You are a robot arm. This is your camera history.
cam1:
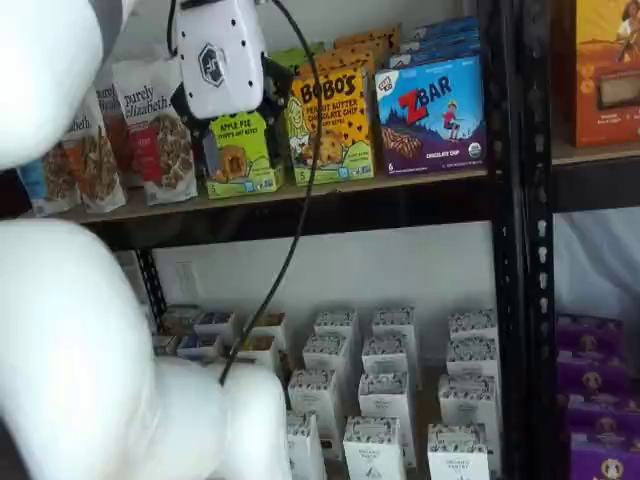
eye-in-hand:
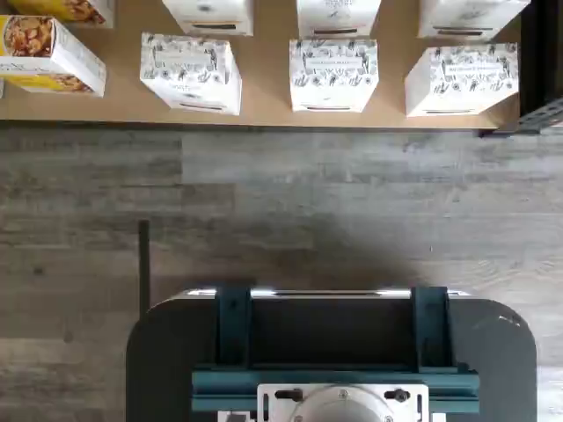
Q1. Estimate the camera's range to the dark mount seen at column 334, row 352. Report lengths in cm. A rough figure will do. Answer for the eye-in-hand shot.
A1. 65

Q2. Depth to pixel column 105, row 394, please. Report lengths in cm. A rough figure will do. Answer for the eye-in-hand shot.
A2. 100

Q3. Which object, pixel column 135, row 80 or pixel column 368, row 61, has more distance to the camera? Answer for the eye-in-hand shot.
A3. pixel column 135, row 80

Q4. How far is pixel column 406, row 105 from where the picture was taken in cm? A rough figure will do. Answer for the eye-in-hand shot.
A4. 90

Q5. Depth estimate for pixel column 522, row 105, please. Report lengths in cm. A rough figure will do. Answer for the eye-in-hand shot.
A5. 89

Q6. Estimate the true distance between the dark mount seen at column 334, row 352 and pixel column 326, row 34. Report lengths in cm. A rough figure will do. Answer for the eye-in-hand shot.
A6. 53

